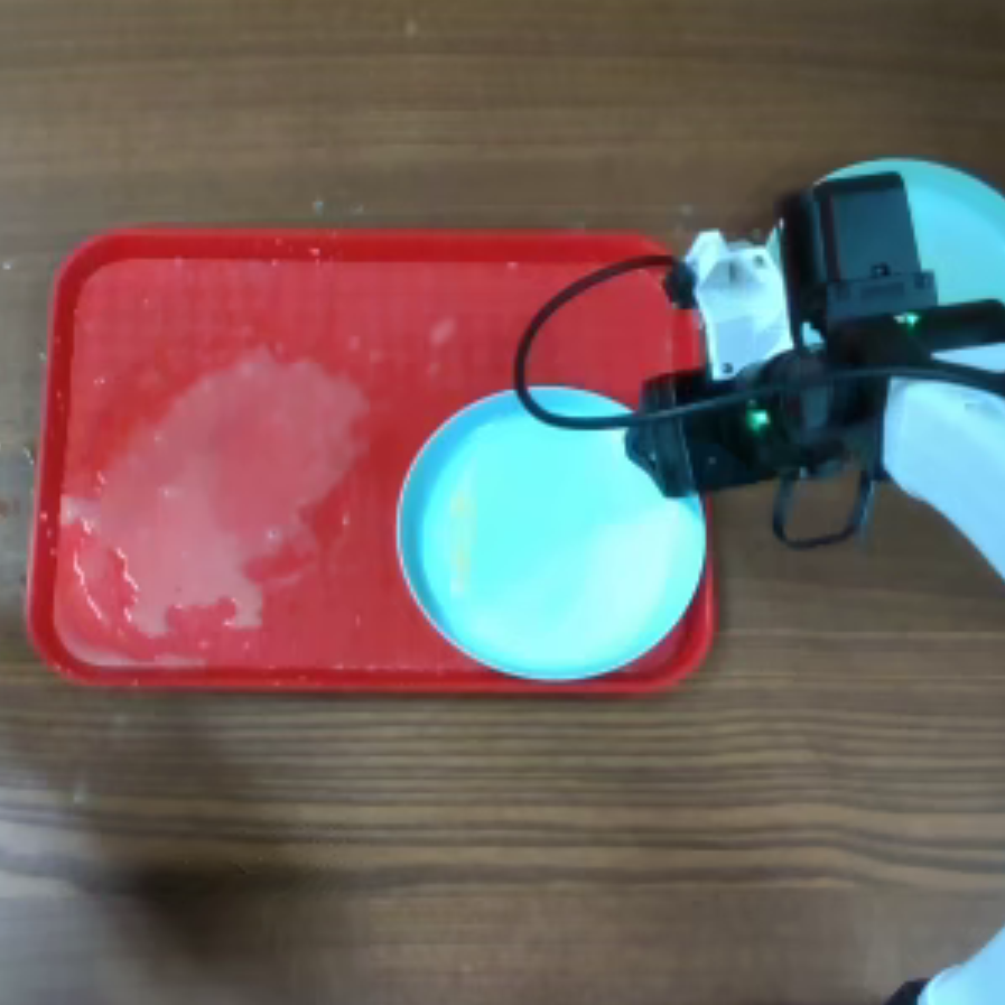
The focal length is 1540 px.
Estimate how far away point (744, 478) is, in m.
0.81
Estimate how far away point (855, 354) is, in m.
0.66
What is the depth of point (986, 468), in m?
0.57
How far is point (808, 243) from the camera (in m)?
0.73
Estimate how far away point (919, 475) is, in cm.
62.6
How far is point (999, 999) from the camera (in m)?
0.62
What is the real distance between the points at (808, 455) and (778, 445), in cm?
1.7
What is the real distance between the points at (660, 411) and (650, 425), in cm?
4.1
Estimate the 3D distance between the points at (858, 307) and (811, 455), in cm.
9.1
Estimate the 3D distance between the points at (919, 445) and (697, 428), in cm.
19.5
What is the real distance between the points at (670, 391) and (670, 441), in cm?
2.9
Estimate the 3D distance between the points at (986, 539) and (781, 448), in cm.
20.2
